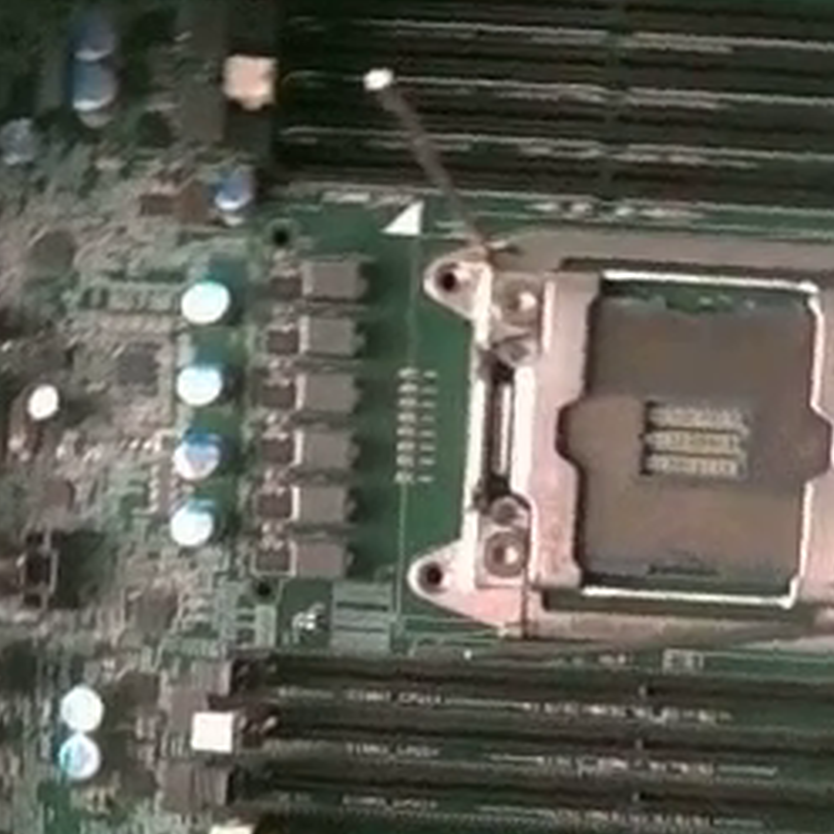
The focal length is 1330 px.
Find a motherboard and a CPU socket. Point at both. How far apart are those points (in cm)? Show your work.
Motherboard: at (620, 509), depth ≈ 25.0 cm
CPU socket: at (701, 408), depth ≈ 24.9 cm
Offset across the image ≈ 2.4 cm
Depth offset = 25.0 - 24.9 = 0.1 cm
Distance = sqrt(offset across the image^2 + depth offset^2) = sqrt(2.4^2 + 0.1^2) = 2.4 cm
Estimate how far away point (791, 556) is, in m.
0.250
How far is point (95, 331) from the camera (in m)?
0.253
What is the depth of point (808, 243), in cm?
24.7
